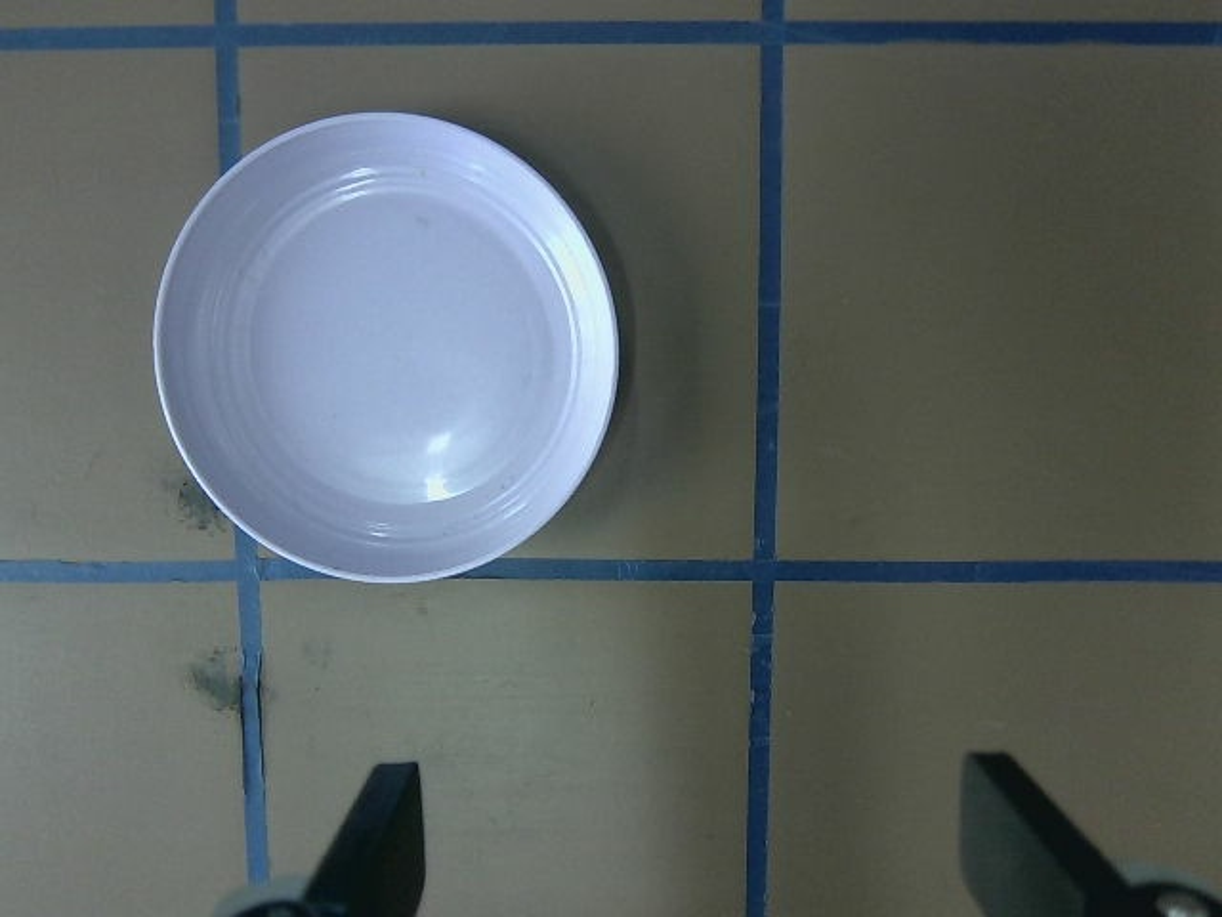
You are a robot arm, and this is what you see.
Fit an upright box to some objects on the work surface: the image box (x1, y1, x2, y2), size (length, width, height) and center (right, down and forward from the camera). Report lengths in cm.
- white plate: [155, 113, 617, 581], [19.6, 19.3, 2.5], [-9.7, -4.6, 39.4] cm

